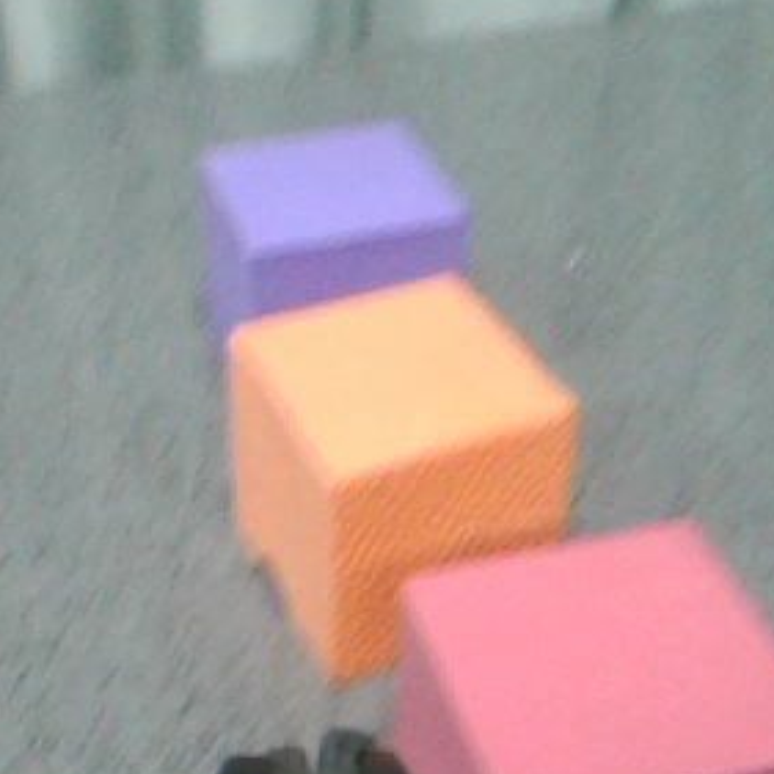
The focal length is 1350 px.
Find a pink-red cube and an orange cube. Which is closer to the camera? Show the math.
Pink-red cube: at (610, 725), depth ≈ 22.4 cm
Orange cube: at (406, 439), depth ≈ 28.7 cm
Depths: 22.4 < 28.7
Closer: pink-red cube
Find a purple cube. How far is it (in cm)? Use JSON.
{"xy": [320, 216], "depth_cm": 36.4}
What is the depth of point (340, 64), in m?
0.595
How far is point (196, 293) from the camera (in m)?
0.453
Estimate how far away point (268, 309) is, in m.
0.363
